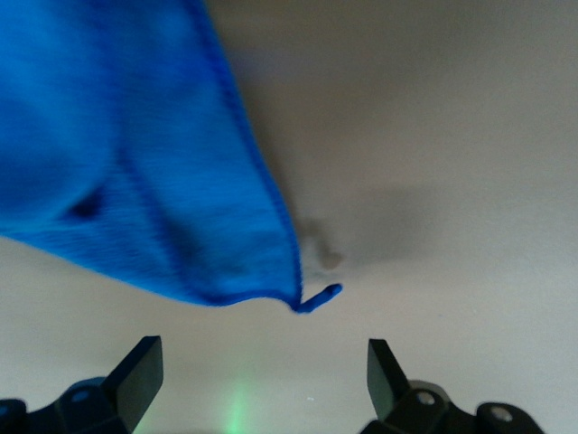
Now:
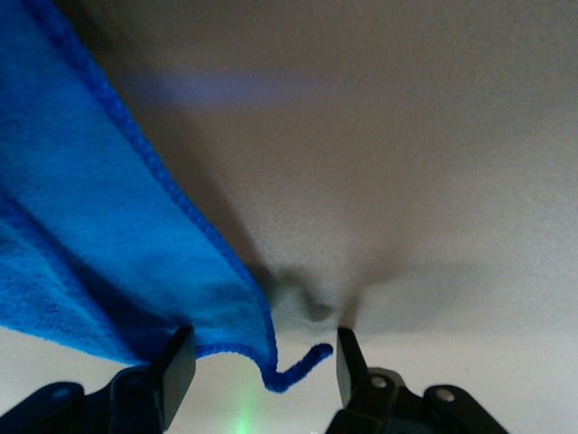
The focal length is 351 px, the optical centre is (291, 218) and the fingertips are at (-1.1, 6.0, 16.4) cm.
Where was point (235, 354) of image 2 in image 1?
[263, 299]
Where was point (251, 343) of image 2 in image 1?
[278, 287]
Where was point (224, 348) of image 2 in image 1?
[254, 295]
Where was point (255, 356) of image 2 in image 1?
[281, 296]
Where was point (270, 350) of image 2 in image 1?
[297, 287]
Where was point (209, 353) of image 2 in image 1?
[242, 299]
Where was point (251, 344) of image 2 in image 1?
[278, 287]
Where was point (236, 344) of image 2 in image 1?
[264, 290]
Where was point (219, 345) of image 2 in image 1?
[251, 292]
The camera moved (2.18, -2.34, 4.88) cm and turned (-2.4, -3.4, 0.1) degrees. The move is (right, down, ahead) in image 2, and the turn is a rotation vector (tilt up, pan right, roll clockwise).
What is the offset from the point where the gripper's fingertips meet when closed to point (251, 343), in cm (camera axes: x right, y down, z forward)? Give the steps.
Same point in image 1: (278, 287)
Lens distortion: small
With the camera's turn undone = (278, 287) rotated by (2.4, 3.4, -0.1) degrees = (299, 272)
Parallax in y = 272 − 343 = -71 px
Pixels from centre = 272 − 218 = 54 px
Depth = (focal length × move down − pixels from centre × move ahead) / parallax = (351 × (-2.34) − 54 × 4.88) / (-71) = (-821.34 − 263.52) / (-71) = -1084.86 / (-71) = 15.3 cm
Right of the camera = (x − centre x) × depth / focal length = (251 − 291) × 15.3 / 351 = -1.7 cm
Down from the camera = (y − centre y) × depth / focal length = (343 − 218) × 15.3 / 351 = 5.4 cm
Offset = (right, down, depth) − fingertips = (-1.7, 5.4, 15.3) − (-1.1, 6.0, 16.4) = (-0.6, -0.6, -1.1) cm
Would the fingertips close on that exact spot? yes
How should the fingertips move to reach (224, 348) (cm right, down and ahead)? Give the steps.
Same point in image 1: (254, 295)
Lens distortion: small
With the camera's turn undone = (254, 295) rotated by (2.4, 3.4, -0.1) degrees = (275, 279)
Parallax in y = 279 − 348 = -69 px
Pixels from centre = 279 − 218 = 61 px
Depth = (focal length × move down − pixels from centre × move ahead) / parallax = (351 × (-2.34) − 61 × 4.88) / (-69) = (-821.34 − 297.68) / (-69) = -1119.02 / (-69) = 16.2 cm
Right of the camera = (x − centre x) × depth / focal length = (224 − 291) × 16.2 / 351 = -3.1 cm
Down from the camera = (y − centre y) × depth / focal length = (348 − 218) × 16.2 / 351 = 6.0 cm
Offset = (right, down, depth) − fingertips = (-3.1, 6.0, 16.2) − (-1.1, 6.0, 16.4) = (-2.0, 0.0, -0.2) cm
Would the fingertips close on that exact spot? maybe
